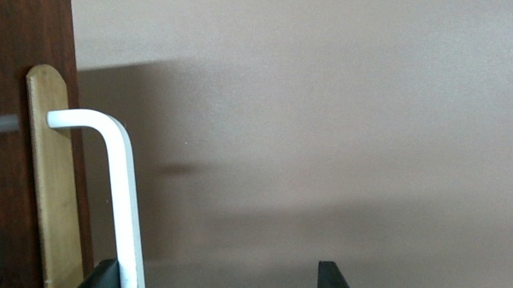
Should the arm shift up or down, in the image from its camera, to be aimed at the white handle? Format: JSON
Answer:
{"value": "up"}
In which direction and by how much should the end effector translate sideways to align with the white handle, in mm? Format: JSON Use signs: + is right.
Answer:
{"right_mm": -46}
